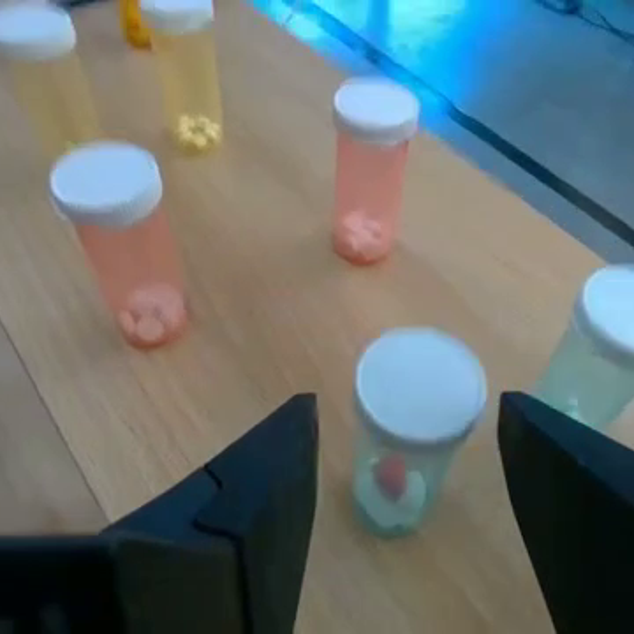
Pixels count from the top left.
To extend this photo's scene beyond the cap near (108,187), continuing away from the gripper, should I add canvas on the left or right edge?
left
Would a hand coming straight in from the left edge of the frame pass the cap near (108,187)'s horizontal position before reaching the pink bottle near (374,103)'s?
yes
